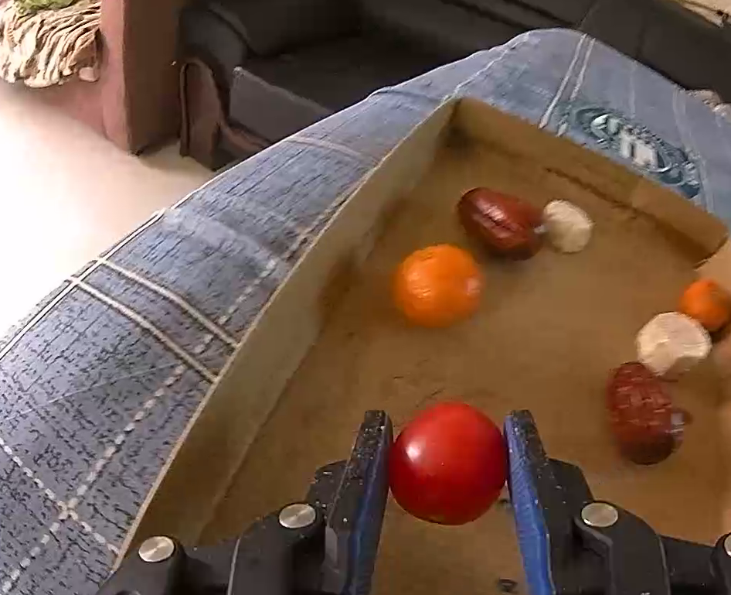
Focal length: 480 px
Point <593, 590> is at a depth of 60 mm.
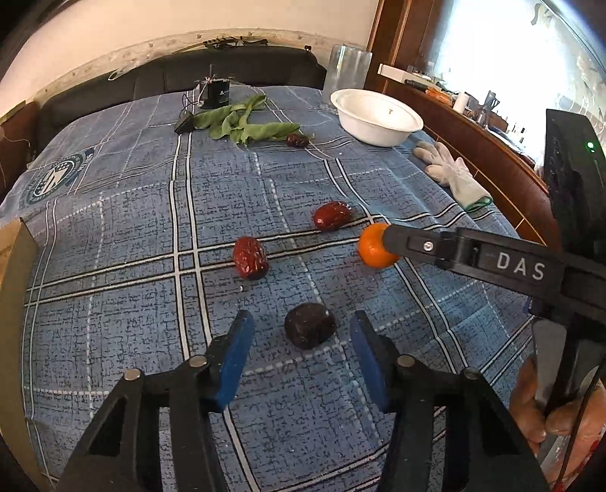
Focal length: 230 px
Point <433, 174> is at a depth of 272 mm.
